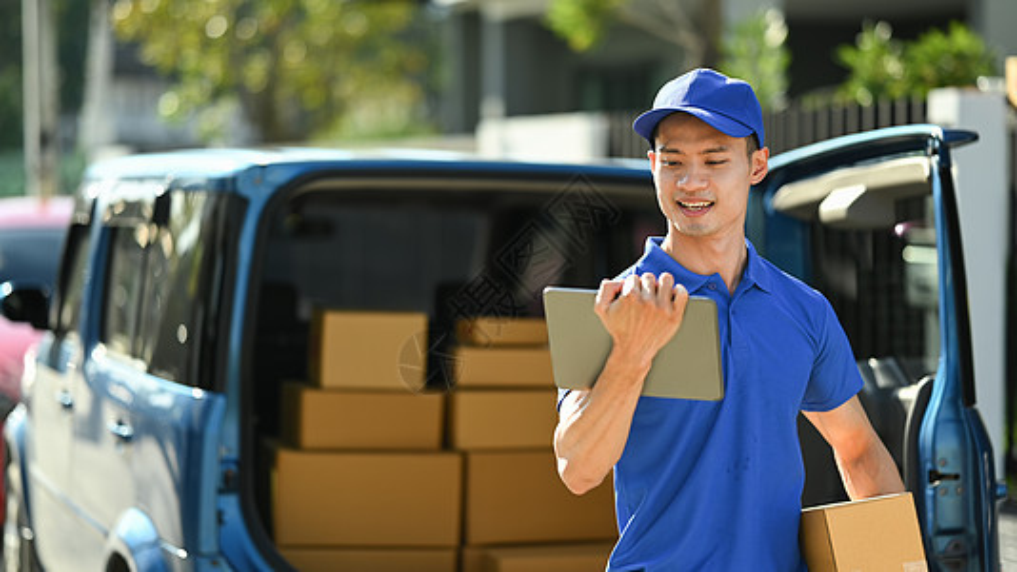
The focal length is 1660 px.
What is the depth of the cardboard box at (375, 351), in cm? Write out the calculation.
Endpoints: (310, 350), (427, 350)
True span ≈ 34.0 cm
Apparent span = 427 - 310 = 117 px
Distance from the camera = focal length × true span / apparent span = 1660 × 34.0 / 117 = 482.4 cm
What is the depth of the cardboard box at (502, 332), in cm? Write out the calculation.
Endpoints: (456, 331), (546, 331)
True span ≈ 28.1 cm
Apparent span = 546 - 456 = 90 px
Distance from the camera = focal length × true span / apparent span = 1660 × 28.1 / 90 = 518.3 cm
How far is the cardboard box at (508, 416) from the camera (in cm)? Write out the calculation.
Endpoints: (446, 420), (557, 420)
True span ≈ 33.3 cm
Apparent span = 557 - 446 = 111 px
Distance from the camera = focal length × true span / apparent span = 1660 × 33.3 / 111 = 498.0 cm
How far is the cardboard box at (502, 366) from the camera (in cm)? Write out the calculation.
Endpoints: (452, 366), (551, 366)
True span ≈ 29.9 cm
Apparent span = 551 - 452 = 99 px
Distance from the camera = focal length × true span / apparent span = 1660 × 29.9 / 99 = 501.4 cm
